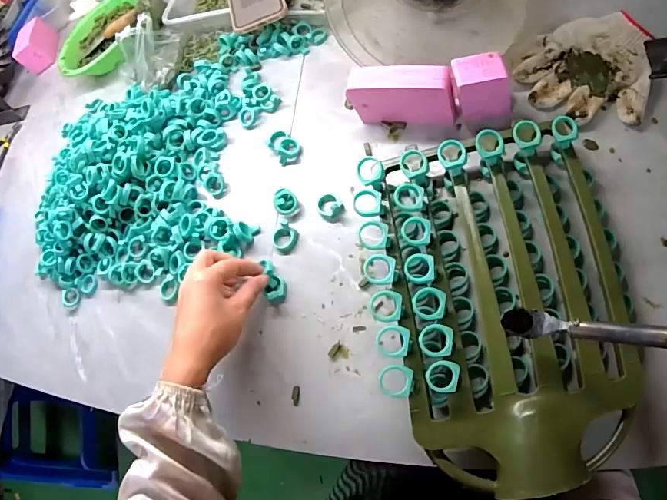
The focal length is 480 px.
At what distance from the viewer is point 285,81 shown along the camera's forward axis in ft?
1.998

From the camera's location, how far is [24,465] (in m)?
1.063

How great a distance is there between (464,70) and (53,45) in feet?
3.121

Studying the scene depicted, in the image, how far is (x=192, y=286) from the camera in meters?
0.429

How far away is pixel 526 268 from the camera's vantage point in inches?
15.32

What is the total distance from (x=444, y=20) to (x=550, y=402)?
45.4 centimetres

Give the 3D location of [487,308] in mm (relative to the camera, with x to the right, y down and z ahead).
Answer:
(130, 49, 383)

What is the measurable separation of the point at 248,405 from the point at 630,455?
14.87 inches

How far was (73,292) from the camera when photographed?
0.602 m

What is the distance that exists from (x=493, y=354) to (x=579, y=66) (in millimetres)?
348

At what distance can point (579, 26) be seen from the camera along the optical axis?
1.562 ft

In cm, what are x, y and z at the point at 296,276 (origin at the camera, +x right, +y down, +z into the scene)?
(-4.0, 2.8, 50.5)

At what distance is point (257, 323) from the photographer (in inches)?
19.69

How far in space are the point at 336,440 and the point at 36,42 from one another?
3.274 feet

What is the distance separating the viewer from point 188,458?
365mm

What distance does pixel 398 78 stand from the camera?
46.7 centimetres

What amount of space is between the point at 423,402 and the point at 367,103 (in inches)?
12.54

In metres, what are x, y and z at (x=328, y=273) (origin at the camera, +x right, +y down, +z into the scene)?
(-0.006, 0.024, 0.491)
